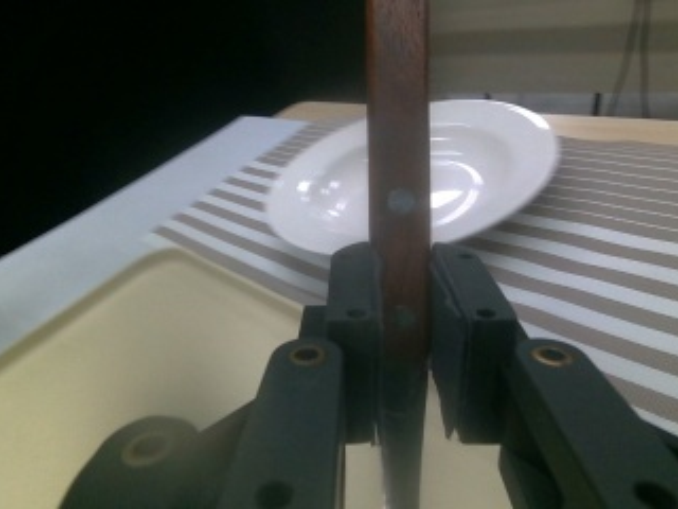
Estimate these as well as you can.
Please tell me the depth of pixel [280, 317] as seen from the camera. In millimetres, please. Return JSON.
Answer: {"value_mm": 287}
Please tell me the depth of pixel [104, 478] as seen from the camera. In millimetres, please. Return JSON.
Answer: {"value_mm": 53}
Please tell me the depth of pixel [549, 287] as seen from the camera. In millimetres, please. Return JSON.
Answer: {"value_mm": 248}
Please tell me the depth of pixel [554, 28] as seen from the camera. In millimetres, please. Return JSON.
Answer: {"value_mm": 1257}
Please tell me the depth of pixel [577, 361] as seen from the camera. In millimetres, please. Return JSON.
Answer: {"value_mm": 65}
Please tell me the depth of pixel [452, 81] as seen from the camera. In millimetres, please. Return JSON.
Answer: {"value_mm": 1502}
